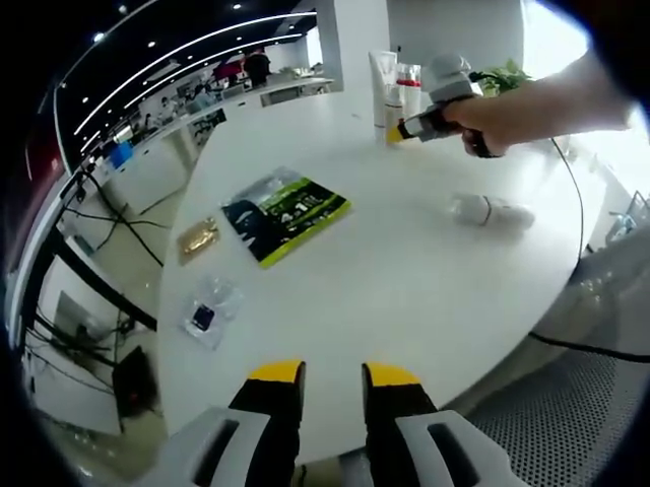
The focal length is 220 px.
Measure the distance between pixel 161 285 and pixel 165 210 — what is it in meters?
2.42

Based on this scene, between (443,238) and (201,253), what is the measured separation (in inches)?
10.66

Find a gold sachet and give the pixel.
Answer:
(199, 241)

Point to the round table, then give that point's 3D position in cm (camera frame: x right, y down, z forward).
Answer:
[406,294], at (5.8, 2.5, 16.7)

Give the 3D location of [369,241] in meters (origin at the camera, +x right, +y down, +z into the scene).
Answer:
(0.033, -0.022, 0.204)

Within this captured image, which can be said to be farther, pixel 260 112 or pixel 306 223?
pixel 260 112

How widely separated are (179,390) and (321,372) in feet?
0.44

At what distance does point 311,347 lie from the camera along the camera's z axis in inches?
5.92

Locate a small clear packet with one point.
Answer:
(206,318)

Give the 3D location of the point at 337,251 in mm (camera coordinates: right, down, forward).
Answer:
(2, -13, 201)

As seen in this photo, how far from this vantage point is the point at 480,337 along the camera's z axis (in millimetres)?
136

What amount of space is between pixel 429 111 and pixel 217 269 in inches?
12.79

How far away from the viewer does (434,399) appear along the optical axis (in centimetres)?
11.6

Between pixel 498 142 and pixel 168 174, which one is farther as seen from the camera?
pixel 168 174

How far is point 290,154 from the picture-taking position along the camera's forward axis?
346 millimetres

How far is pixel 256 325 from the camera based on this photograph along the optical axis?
164 millimetres

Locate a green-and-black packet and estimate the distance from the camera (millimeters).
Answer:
(286, 215), 237 millimeters

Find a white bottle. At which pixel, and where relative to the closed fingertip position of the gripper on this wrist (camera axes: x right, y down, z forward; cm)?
(493,212), offset (18.0, -10.9, 6.5)

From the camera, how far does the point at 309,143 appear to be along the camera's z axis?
372mm

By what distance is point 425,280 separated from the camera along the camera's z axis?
6.82 inches

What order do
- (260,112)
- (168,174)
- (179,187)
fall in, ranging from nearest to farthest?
(260,112)
(168,174)
(179,187)

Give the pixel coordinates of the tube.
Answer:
(383, 80)

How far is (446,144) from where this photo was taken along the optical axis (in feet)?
1.13
